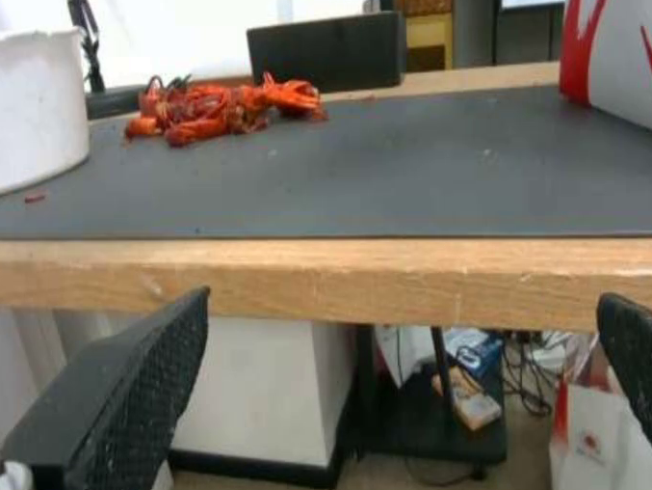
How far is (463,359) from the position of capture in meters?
1.314

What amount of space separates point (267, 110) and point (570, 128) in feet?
1.071

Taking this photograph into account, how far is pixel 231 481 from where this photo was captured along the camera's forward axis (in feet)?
4.037

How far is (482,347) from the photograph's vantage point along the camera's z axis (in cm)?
135.5

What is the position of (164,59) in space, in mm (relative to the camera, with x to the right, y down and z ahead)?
(-323, -278, 979)

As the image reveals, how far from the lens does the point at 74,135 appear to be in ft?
1.508

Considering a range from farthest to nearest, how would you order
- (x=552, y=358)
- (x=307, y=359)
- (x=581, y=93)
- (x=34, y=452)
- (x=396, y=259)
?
(x=552, y=358)
(x=307, y=359)
(x=581, y=93)
(x=396, y=259)
(x=34, y=452)

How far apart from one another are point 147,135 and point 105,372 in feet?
1.712

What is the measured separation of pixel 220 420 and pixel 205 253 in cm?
104.7

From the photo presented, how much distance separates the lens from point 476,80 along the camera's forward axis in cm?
67.4

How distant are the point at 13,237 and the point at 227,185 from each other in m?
0.136

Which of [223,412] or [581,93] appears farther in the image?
[223,412]

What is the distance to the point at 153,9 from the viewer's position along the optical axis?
0.957 meters

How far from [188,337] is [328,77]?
25.62 inches

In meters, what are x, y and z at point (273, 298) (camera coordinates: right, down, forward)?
(-0.025, 0.020, 0.230)

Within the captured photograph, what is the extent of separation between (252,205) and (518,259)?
169 millimetres

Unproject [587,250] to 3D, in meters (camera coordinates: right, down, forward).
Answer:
(0.114, 0.002, 0.195)

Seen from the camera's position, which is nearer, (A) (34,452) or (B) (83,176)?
(A) (34,452)

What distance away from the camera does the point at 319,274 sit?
0.721 ft

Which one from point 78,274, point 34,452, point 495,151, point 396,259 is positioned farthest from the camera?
point 495,151

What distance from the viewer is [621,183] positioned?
0.253 meters

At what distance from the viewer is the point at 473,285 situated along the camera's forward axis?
19.7cm

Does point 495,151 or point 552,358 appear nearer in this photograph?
point 495,151
